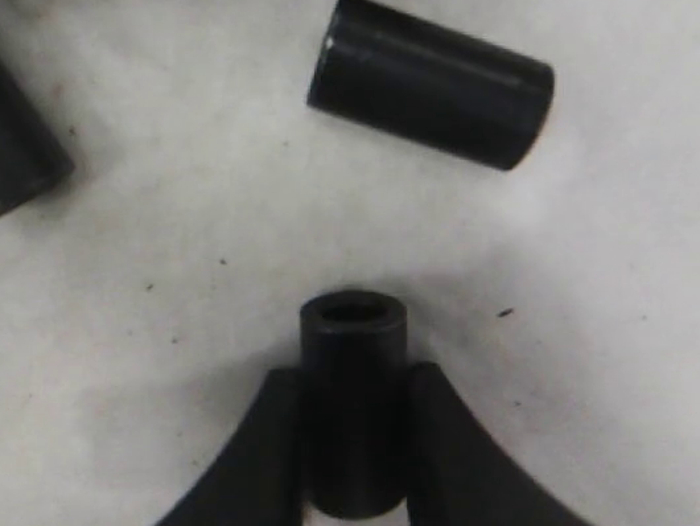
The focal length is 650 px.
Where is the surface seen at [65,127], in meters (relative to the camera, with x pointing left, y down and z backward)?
(0.044, -0.021, -0.099)

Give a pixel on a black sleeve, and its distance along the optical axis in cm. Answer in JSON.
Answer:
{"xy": [354, 337], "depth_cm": 9.7}

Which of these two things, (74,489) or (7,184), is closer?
(7,184)

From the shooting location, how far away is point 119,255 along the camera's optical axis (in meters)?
0.106

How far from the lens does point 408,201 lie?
0.107 m

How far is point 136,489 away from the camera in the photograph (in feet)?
0.392

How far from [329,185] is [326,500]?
1.97 inches

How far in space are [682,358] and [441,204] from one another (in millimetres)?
53

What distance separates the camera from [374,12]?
0.282ft

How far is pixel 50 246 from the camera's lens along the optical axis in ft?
0.343

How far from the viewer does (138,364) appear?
4.41 inches

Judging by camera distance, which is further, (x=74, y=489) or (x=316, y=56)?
(x=74, y=489)

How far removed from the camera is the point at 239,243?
0.350 feet

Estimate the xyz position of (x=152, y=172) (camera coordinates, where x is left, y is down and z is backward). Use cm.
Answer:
(3.1, -1.4, -10.2)

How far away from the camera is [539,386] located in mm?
119

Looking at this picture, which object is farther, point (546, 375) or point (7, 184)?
point (546, 375)

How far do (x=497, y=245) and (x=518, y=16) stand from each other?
0.121ft

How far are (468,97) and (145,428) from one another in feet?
0.257
